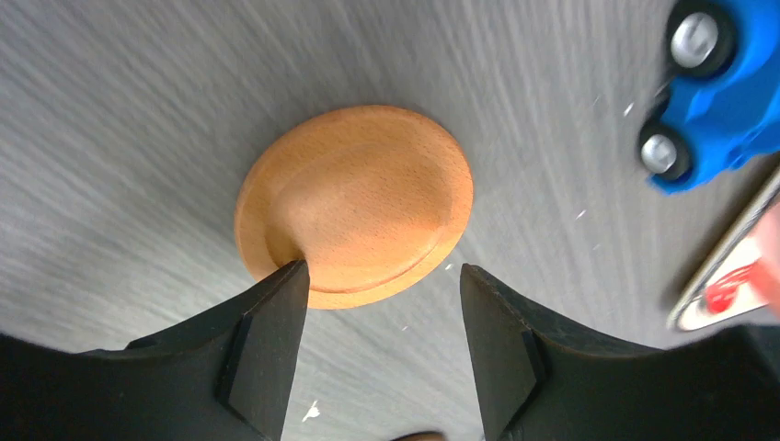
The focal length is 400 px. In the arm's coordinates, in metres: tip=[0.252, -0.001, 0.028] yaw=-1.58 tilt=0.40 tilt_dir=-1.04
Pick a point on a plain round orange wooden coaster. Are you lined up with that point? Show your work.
Plain round orange wooden coaster: pixel (356, 197)
Going straight down, the gripper lands at: (373, 254)
Gap right in the picture ≈ -0.005 m
Gap up in the picture ≈ 0.029 m
Picture right, in the arm's axes = (cos(yaw), sin(yaw)) = (cos(-1.58), sin(-1.58)) = (-0.009, -1.000)
Picture up, in the arm's axes = (-sin(yaw), cos(yaw)) = (1.000, -0.009)
Move = gap right × picture right + gap up × picture up = -0.005 × (-0.009, -1.000) + 0.029 × (1.000, -0.009) = (0.029, 0.005) m
New position = tip + move = (0.252, -0.001) + (0.029, 0.005) = (0.281, 0.004) m
Length of the move = √(0.029² + 0.005²) = 0.029 m
Lined up (within 0.02 m)? 0.029 ≥ 0.02, so no
